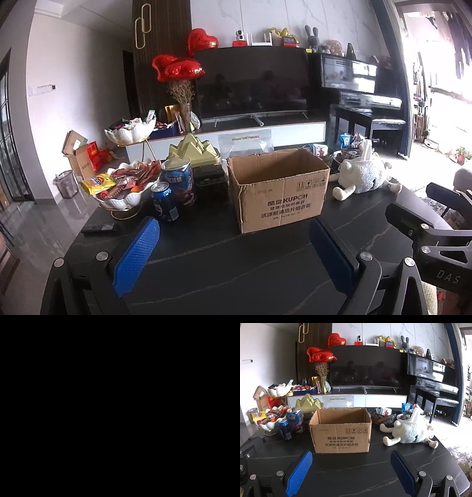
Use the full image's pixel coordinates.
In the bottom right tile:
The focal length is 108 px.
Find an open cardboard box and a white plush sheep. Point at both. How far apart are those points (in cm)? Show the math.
Open cardboard box: pixel (342, 429), depth: about 39.4 cm
White plush sheep: pixel (409, 431), depth: about 46.6 cm
Difference across the image: about 31.5 cm
Depth difference = 46.6 - 39.4 = 7.2 cm
Straight-line distance = sqrt(difference across the image^2 + depth difference^2) = sqrt(31.5^2 + 7.2^2) = 32.3 cm
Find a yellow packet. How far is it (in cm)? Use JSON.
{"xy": [259, 415], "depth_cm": 51.7}
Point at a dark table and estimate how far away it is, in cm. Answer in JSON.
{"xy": [349, 476], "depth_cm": 34.8}
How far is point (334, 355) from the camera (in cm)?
152.7
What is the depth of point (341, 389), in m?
1.791
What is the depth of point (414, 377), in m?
1.303
